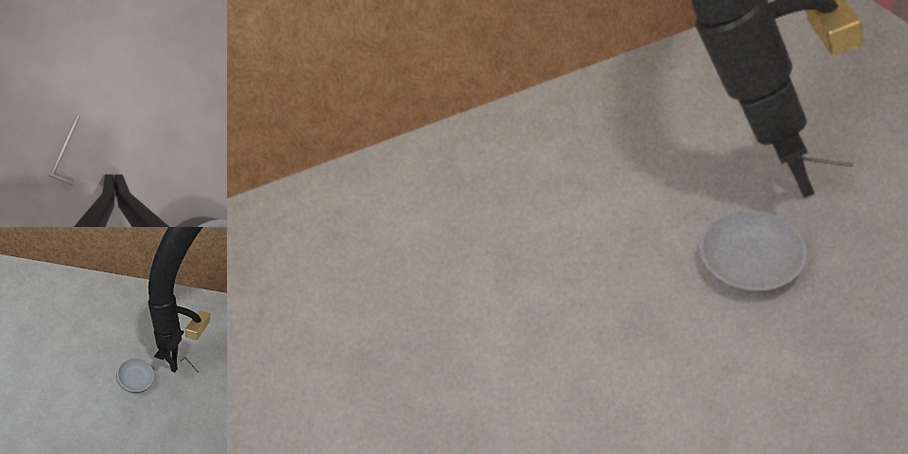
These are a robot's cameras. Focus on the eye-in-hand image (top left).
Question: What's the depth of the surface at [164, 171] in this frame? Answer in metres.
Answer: around 0.164 metres

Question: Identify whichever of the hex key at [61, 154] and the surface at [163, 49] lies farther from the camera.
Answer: the surface at [163, 49]

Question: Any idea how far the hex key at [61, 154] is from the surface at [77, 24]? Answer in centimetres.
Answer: around 13.5 centimetres

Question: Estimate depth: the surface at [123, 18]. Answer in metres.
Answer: around 0.207 metres

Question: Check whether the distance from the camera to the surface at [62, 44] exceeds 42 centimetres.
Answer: nope

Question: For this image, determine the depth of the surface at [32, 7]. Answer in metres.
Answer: around 0.190 metres

